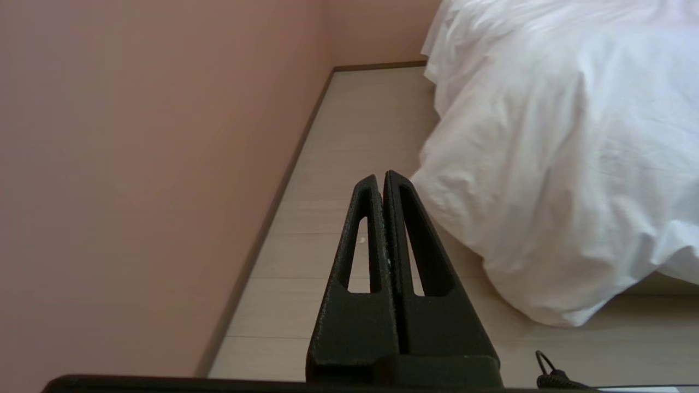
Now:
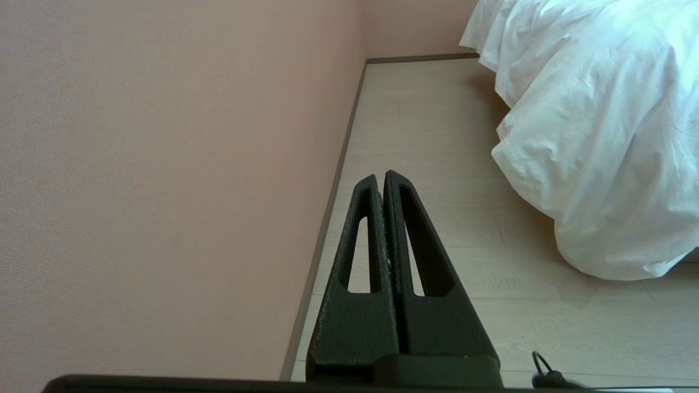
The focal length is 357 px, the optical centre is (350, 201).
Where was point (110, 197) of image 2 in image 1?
out of view
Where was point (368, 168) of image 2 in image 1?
[313, 188]
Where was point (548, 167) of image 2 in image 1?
[467, 200]
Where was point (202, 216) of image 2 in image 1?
out of view
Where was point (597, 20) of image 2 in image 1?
[515, 38]
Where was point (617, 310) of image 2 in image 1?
[548, 353]
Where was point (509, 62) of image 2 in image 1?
[447, 77]
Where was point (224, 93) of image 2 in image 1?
[34, 142]
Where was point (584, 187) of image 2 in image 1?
[503, 223]
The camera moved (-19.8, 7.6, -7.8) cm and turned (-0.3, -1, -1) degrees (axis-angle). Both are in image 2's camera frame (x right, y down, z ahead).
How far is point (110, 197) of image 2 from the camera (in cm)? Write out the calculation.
Match in image 1: out of view, so can't triangulate
Depth ≈ 31.5 cm
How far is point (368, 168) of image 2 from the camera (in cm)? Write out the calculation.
Match in image 1: (313, 188)
Lens distortion: small
With the camera's turn undone = (313, 188) rotated by (0.3, 1, 1) degrees = (320, 186)
Parallax in x = 320 - 368 = -48 px
Pixels from centre = 320 - 350 = -30 px
Depth = (focal length * move right - pixels from centre * move ahead) / parallax = (357 * (-19.8) - (-30) * (-7.8)) / (-48) = (-7068.6 - 234) / (-48) = -7302.6 / (-48) = 152.1 cm
